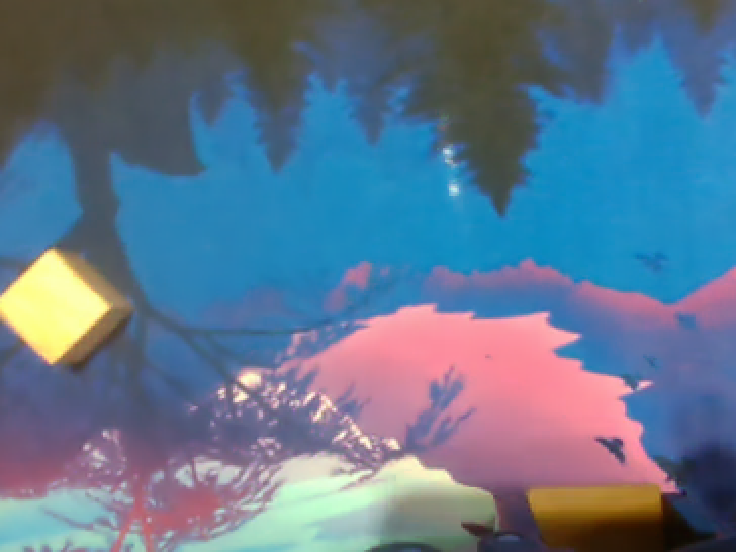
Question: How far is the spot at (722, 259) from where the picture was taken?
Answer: Depth: 14.0 inches.

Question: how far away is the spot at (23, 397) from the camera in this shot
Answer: Depth: 14.5 inches.

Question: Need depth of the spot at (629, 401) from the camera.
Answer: Looks like 14.0 inches.

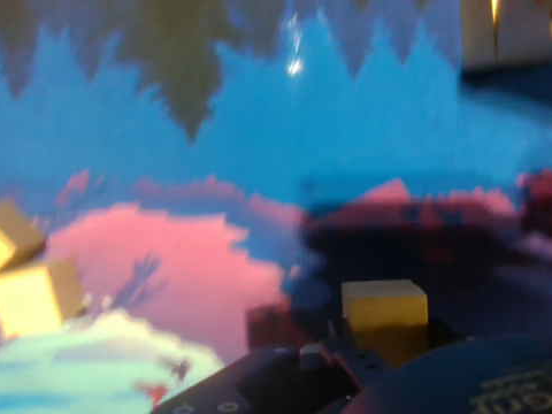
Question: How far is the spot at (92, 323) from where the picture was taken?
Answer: Depth: 11.4 inches.

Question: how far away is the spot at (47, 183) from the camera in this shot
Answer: Depth: 10.9 inches.

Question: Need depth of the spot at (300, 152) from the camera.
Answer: Looks like 10.5 inches.

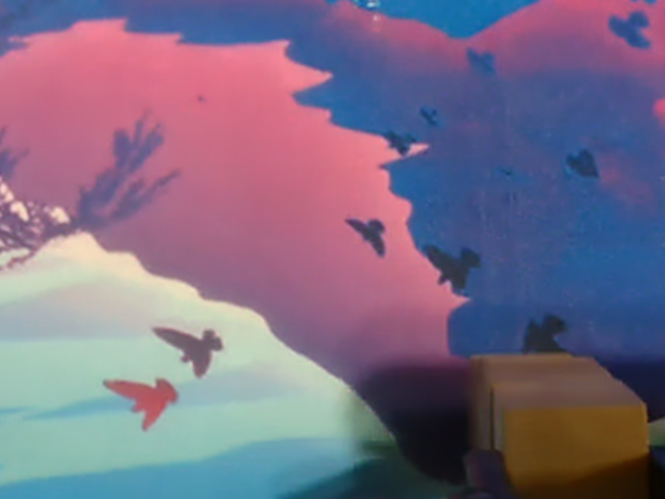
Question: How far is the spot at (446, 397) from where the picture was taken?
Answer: Depth: 11.5 inches.

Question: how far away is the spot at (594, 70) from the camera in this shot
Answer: Depth: 11.2 inches.

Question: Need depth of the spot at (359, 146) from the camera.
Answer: Looks like 11.3 inches.

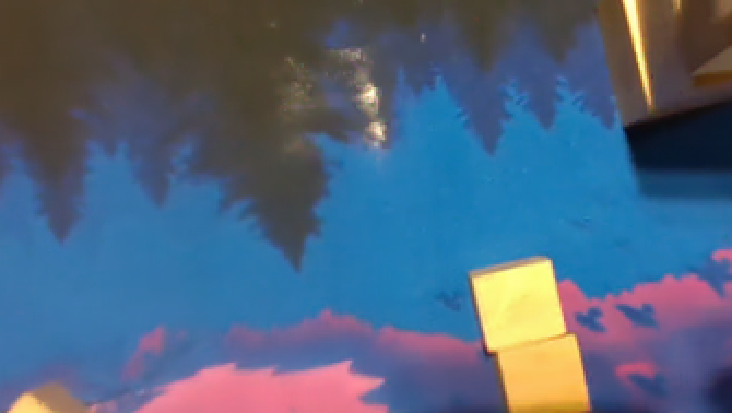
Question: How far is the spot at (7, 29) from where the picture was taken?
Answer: Depth: 15.7 inches.

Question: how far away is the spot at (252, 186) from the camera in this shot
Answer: Depth: 15.5 inches.

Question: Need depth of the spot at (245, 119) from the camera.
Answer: Looks like 15.6 inches.

